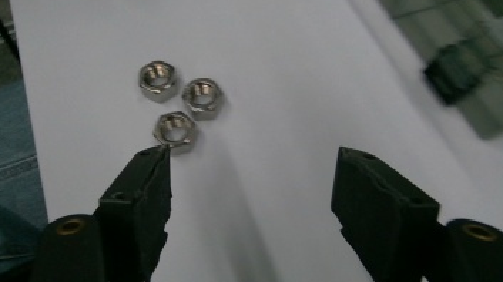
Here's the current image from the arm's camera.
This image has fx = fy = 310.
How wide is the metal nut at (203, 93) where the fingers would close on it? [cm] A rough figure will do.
Something like 2 centimetres.
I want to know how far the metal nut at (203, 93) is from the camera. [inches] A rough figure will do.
Maybe 7 inches.
